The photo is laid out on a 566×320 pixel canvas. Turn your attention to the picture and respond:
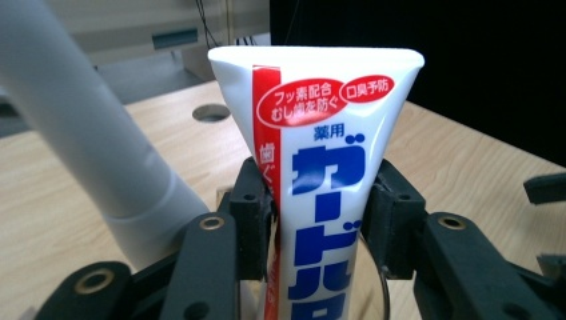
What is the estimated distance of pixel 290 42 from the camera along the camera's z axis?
1.360 m

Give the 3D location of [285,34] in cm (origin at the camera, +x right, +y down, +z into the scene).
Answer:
(0.8, -58.7, 134.2)

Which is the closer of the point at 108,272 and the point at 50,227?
the point at 108,272

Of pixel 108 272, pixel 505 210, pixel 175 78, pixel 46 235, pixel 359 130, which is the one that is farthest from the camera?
pixel 175 78

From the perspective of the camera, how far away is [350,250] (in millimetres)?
91

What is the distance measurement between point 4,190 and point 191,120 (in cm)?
18.6

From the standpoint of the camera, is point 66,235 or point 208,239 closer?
point 208,239

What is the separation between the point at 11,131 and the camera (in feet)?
4.352

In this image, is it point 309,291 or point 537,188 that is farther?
point 537,188

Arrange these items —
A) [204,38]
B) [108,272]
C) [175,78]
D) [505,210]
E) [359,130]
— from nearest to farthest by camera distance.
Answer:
[108,272] < [359,130] < [505,210] < [204,38] < [175,78]

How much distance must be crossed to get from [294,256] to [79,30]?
4.477 feet

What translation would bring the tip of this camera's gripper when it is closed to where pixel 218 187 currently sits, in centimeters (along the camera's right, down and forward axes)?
(-7.0, 1.8, 15.8)

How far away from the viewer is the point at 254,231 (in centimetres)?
7.8

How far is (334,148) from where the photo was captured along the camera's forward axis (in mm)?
82

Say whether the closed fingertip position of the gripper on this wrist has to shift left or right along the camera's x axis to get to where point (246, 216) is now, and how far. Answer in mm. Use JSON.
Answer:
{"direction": "left", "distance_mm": 19}

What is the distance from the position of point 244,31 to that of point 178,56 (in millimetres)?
872

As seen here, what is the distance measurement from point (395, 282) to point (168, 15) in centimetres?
140.3

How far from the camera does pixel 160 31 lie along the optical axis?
4.182ft

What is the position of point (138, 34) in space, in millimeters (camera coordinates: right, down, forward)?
(-616, -537, 1222)

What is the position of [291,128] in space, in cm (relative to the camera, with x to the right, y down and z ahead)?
(0.2, -0.9, 7.9)

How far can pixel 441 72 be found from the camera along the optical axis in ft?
3.158

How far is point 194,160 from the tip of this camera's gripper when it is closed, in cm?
21.3

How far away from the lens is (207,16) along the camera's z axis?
1.375 meters

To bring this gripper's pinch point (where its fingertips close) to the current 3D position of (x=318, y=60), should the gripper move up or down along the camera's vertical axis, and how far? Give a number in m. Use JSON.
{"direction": "up", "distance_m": 0.033}

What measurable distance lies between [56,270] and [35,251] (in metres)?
0.028

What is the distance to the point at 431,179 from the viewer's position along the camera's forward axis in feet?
0.973

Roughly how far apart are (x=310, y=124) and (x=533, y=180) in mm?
260
